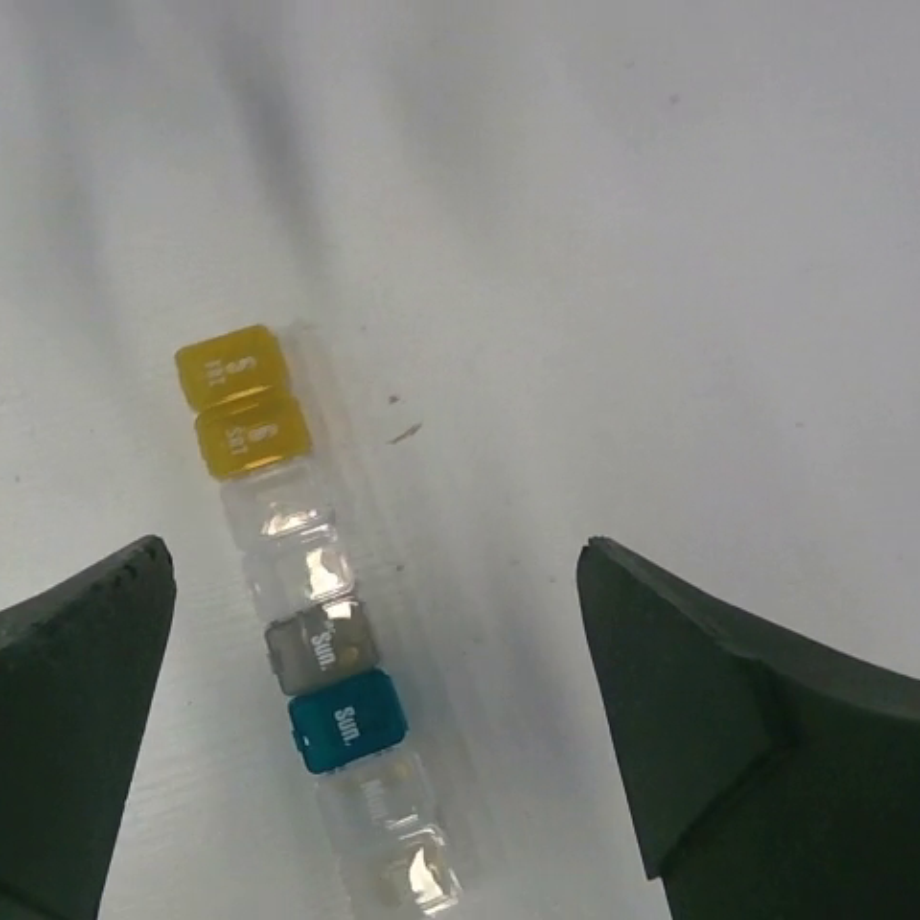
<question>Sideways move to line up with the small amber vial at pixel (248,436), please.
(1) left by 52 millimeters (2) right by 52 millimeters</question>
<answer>(1) left by 52 millimeters</answer>
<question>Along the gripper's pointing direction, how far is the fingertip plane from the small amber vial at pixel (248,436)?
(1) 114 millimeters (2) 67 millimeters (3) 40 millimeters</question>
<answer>(1) 114 millimeters</answer>
